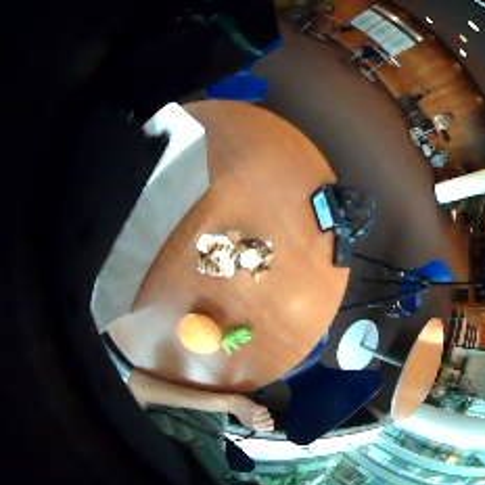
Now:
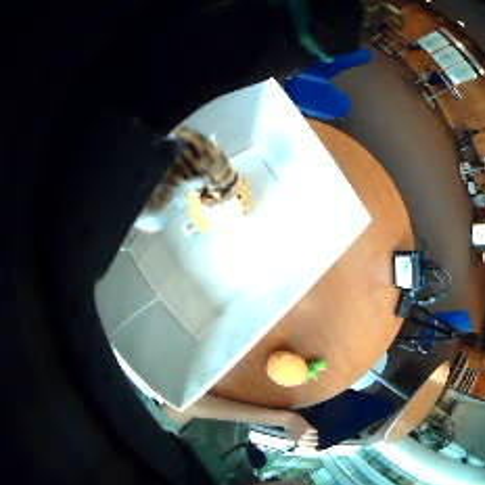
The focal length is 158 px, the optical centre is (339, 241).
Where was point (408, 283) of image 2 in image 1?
[329, 219]
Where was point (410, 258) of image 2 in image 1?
[323, 191]
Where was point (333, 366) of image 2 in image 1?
[264, 333]
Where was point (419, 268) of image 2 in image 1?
[336, 202]
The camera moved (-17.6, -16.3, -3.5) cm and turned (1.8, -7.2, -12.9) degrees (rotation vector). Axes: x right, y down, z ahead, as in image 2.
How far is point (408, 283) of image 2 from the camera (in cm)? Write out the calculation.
Match in image 1: (329, 219)
Lens distortion: too large to triangulate
Depth: about 46.2 cm
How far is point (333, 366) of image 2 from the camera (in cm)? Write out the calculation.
Match in image 1: (264, 333)
Lens distortion: too large to triangulate
Depth: about 39.5 cm
